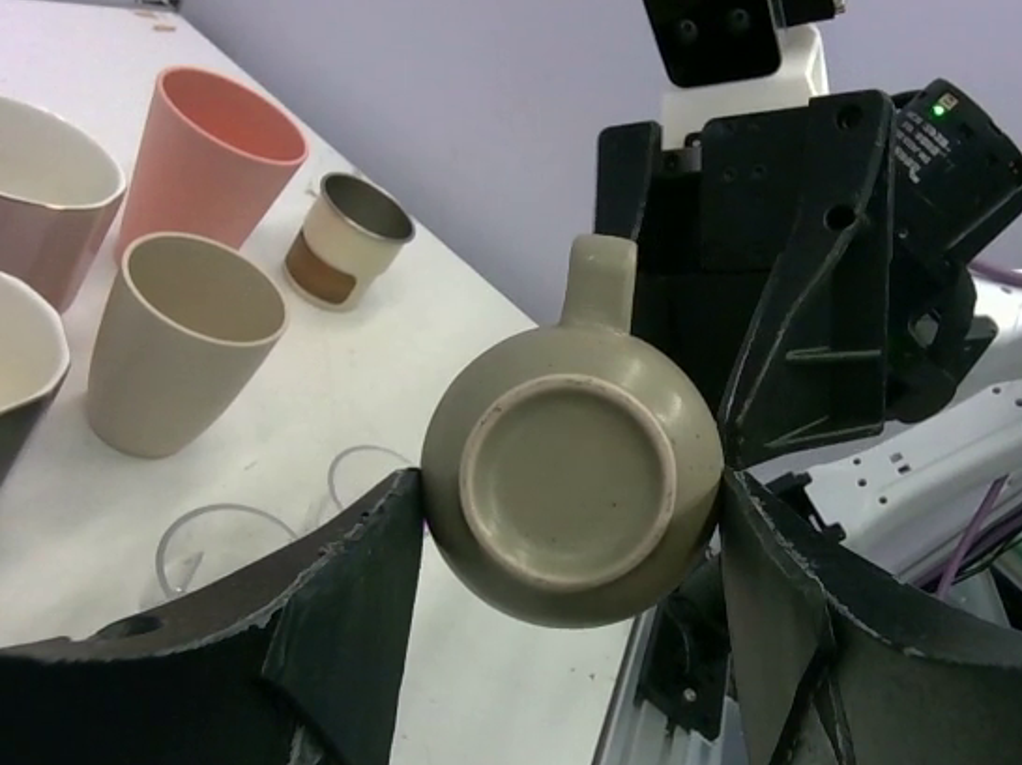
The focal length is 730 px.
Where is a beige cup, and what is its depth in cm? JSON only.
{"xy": [201, 360], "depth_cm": 34.1}
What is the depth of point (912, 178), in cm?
27.4
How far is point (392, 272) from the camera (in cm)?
67.7
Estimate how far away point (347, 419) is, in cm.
50.9
